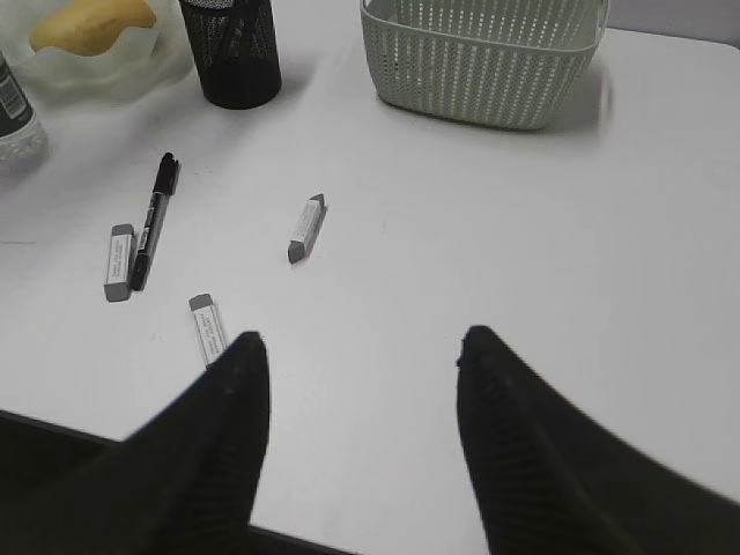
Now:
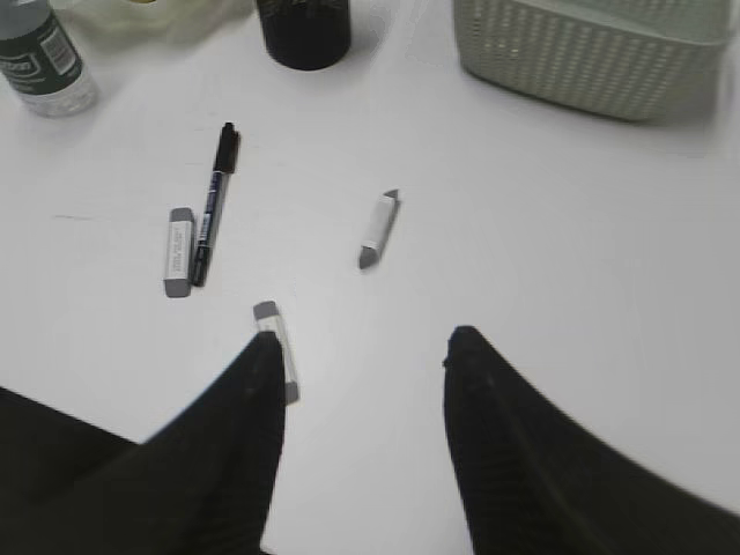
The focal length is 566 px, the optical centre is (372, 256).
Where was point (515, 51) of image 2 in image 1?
[420, 80]
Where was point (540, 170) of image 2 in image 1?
[451, 174]
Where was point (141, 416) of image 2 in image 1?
[79, 407]
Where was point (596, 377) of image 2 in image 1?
[510, 336]
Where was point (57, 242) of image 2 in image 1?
[2, 262]
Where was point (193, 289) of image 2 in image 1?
[133, 293]
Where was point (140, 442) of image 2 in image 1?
[77, 430]
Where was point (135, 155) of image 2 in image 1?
[80, 186]
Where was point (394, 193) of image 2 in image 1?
[320, 197]
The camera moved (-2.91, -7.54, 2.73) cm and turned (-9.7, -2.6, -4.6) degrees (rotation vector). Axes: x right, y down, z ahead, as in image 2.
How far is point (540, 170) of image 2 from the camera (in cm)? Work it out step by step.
Match in image 1: (451, 174)
Lens distortion: small
With the camera's turn undone = (451, 174) rotated by (9.7, 2.6, 4.6) degrees = (492, 80)
Parallax in y = 80 - 170 = -90 px
Pixels from centre = 80 - 256 = -176 px
Depth = (focal length * move down - pixels from centre * move ahead) / parallax = (566 * (-7.54) - (-176) * 2.73) / (-90) = (-4267.64 - (-480.48)) / (-90) = -3787.16 / (-90) = 42.1 cm
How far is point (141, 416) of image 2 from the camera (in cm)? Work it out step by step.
Match in image 1: (79, 407)
Lens distortion: small
With the camera's turn undone = (79, 407) rotated by (9.7, 2.6, 4.6) degrees = (111, 284)
Parallax in y = 284 - 416 = -132 px
Pixels from centre = 284 - 256 = 28 px
Depth = (focal length * move down - pixels from centre * move ahead) / parallax = (566 * (-7.54) - 28 * 2.73) / (-132) = (-4267.64 - 76.44) / (-132) = -4344.08 / (-132) = 32.9 cm
